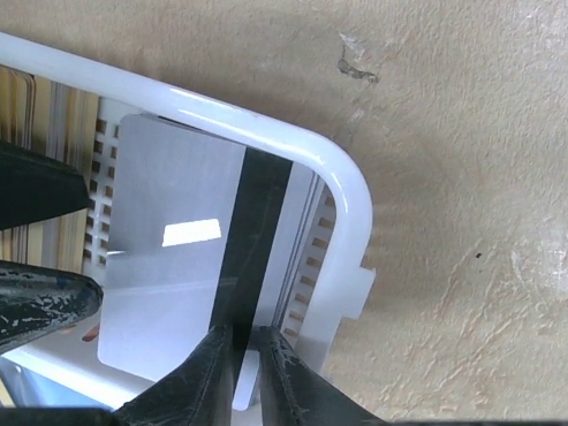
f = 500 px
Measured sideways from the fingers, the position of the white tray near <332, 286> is 2.3 cm right.
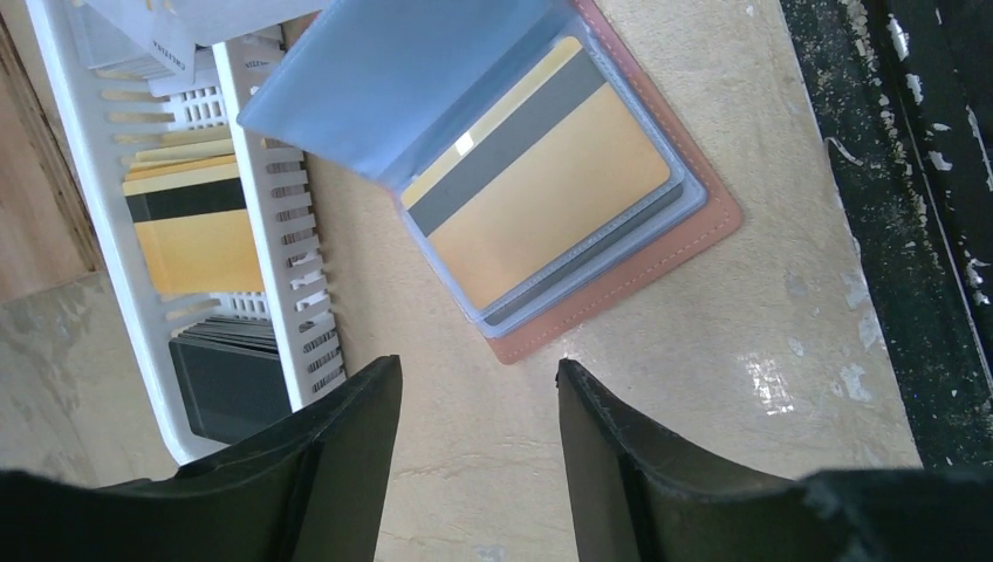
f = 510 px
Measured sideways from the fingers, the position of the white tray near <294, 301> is 7.9 cm left.
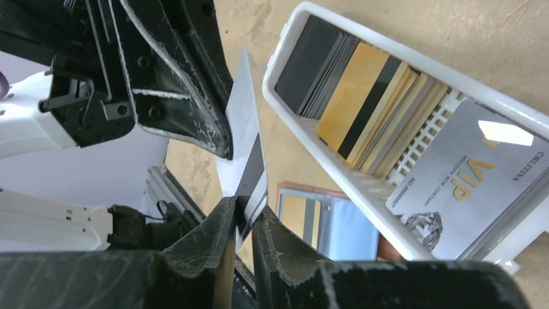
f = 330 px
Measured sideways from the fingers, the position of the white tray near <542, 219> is 13.8 cm right.
